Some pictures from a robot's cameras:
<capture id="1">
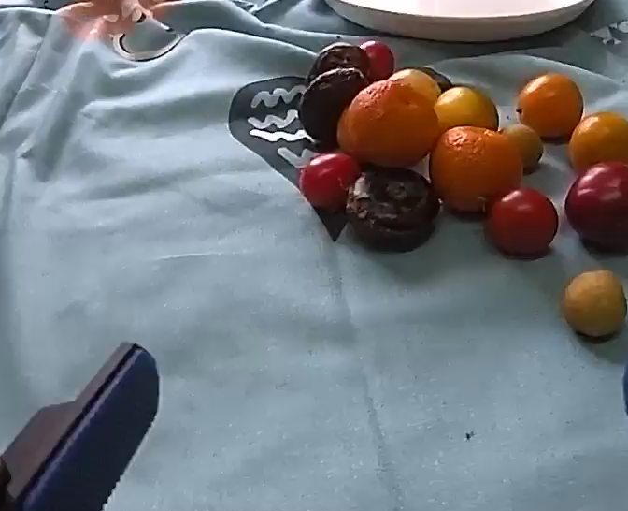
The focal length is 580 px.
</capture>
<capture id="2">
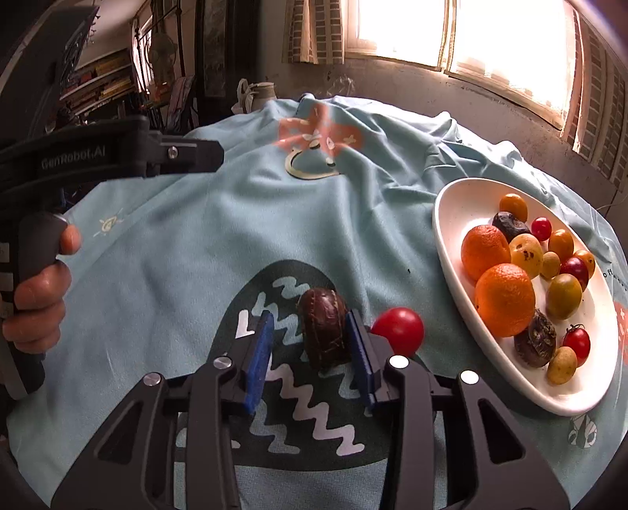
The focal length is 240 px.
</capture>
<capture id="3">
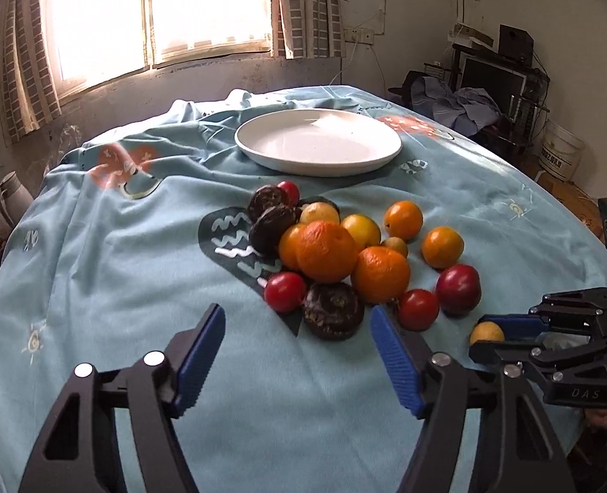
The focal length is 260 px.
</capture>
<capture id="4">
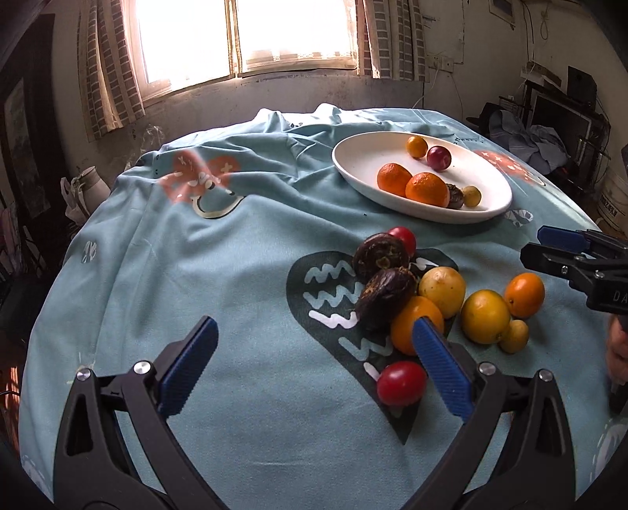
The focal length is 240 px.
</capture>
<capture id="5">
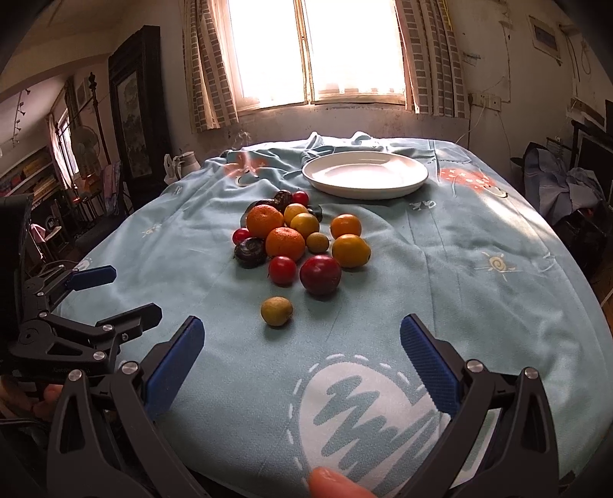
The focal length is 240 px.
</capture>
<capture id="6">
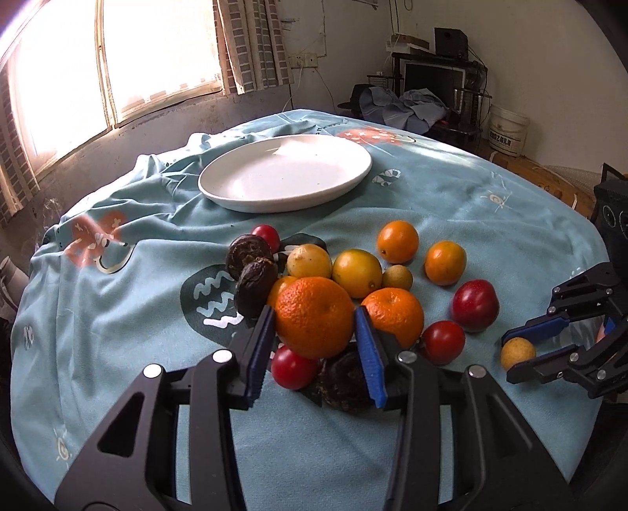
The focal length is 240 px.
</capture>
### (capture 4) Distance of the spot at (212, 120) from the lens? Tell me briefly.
Maybe 93.6cm.

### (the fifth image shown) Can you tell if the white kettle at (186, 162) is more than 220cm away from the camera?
no

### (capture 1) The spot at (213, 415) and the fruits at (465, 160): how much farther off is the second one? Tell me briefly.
Approximately 3.8cm.

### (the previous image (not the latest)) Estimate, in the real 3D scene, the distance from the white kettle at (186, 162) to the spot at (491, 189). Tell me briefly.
Approximately 129.9cm.

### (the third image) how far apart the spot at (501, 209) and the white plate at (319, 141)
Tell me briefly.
Around 30.1cm.

